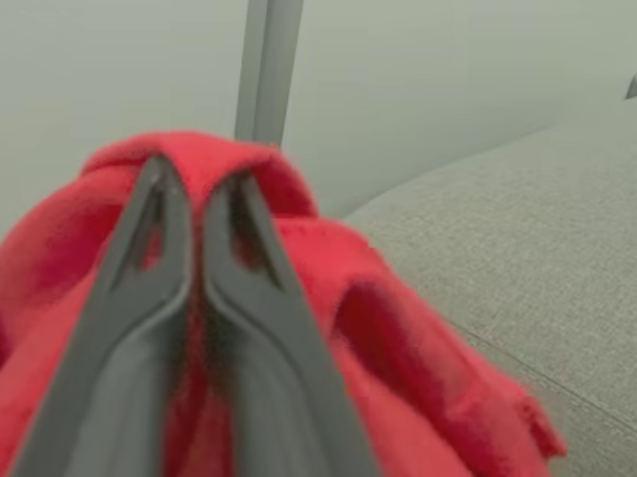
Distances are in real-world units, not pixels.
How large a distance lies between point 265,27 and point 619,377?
0.48m

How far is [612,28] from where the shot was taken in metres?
1.32

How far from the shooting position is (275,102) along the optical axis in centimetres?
83.8

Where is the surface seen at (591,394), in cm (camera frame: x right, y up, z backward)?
(15.1, -8.5, -47.6)

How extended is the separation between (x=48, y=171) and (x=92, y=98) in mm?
78

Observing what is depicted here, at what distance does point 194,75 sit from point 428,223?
11.41 inches

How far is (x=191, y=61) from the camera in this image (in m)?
0.72

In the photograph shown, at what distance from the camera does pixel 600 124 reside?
0.81 meters

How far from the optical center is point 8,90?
23.21 inches

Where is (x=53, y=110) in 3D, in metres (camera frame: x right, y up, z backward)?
(-0.230, 0.111, -0.632)

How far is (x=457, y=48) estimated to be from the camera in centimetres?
102.9

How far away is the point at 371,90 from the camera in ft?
3.09

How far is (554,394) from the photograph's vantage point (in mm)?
480

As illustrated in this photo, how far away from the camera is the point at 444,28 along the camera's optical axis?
98.7cm

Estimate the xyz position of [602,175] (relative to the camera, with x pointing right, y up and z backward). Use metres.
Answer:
(0.231, 0.055, -0.674)
